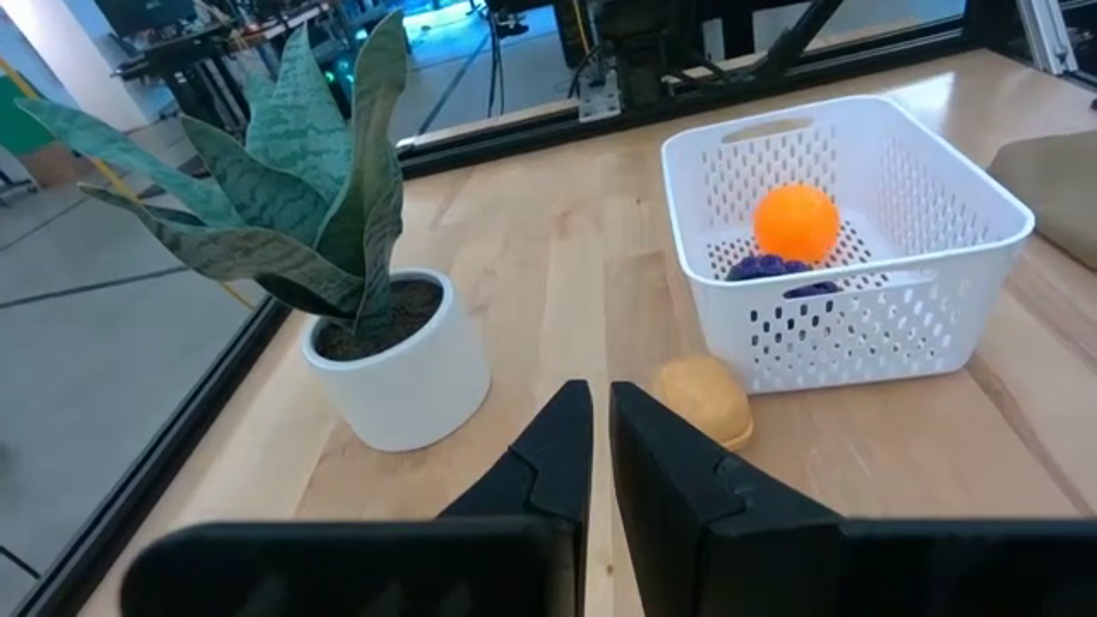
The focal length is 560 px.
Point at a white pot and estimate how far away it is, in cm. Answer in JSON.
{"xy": [405, 393], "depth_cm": 31.7}
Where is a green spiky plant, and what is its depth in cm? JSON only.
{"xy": [292, 240], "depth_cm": 25.0}
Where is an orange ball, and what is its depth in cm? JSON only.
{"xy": [797, 221], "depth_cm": 35.3}
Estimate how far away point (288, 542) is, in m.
0.035
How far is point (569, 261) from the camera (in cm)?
46.4
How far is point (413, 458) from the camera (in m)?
0.337
